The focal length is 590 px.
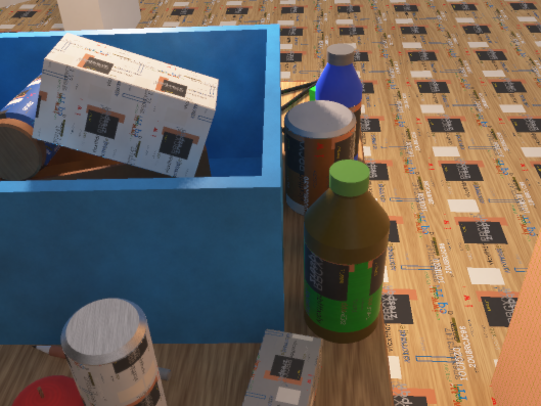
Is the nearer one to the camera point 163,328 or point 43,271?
point 43,271

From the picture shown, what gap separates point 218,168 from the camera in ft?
2.39

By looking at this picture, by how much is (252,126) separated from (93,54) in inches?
10.39

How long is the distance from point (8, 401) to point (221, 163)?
36.5cm

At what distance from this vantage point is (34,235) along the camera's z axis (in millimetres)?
445

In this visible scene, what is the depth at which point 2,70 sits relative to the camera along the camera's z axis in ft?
2.20

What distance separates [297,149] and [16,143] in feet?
0.86

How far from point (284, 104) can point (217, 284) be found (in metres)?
0.42

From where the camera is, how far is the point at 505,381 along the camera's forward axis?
1.26 metres

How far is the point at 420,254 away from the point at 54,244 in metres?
1.38

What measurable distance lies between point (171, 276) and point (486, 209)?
1.56 metres

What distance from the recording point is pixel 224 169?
2.379ft

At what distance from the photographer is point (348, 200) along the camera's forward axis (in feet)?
1.46

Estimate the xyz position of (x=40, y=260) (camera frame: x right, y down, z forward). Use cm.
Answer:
(-18.0, 4.5, 46.1)

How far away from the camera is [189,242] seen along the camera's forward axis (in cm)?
44.8

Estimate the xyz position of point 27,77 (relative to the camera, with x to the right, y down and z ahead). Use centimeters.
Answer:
(-28.2, -14.6, 67.7)

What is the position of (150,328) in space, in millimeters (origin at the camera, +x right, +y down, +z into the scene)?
(-103, 108, 510)

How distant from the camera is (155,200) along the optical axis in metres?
0.42

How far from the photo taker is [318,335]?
1.716 feet
